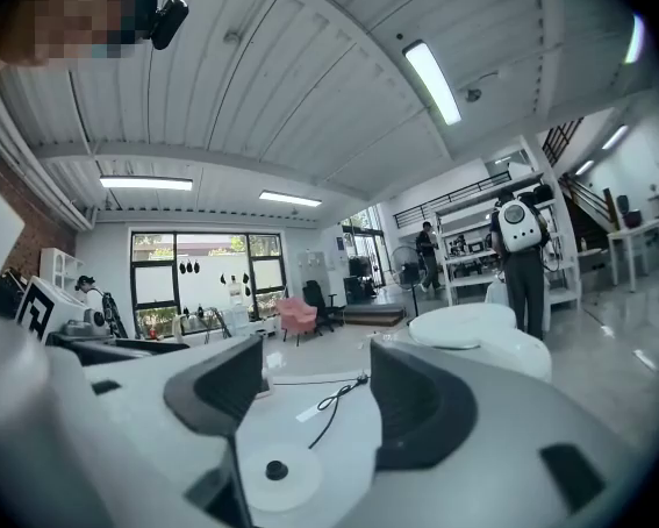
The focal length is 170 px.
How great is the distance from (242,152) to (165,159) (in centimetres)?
95.7

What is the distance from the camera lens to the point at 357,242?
220.65 inches

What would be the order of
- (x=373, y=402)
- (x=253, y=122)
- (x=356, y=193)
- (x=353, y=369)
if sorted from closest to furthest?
(x=373, y=402)
(x=253, y=122)
(x=353, y=369)
(x=356, y=193)

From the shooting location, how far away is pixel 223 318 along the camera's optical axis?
321.0 centimetres

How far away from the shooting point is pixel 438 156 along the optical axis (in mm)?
2650

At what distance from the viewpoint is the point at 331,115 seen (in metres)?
1.62

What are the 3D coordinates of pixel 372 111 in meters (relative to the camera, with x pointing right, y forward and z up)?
(0.533, 1.613, 1.757)

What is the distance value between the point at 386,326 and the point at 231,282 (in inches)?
129.05

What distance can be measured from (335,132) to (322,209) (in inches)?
99.28

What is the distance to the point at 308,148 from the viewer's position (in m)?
2.11

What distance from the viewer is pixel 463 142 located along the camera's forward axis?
88.55 inches

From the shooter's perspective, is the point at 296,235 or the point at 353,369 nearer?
the point at 353,369

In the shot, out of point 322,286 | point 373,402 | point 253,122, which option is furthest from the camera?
point 322,286

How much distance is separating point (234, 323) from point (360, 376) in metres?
3.31

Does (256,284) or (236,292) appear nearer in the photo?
(236,292)

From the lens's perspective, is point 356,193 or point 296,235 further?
point 296,235

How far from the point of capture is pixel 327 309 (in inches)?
152.61

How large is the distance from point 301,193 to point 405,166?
2083 mm

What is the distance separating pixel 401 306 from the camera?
3480 millimetres

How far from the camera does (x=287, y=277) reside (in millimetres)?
4434

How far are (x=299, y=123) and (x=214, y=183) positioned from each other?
1.68 meters

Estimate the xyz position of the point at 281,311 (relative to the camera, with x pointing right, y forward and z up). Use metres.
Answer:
(-0.909, 3.256, -0.915)

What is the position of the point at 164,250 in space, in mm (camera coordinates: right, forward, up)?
(-3383, 2738, 241)
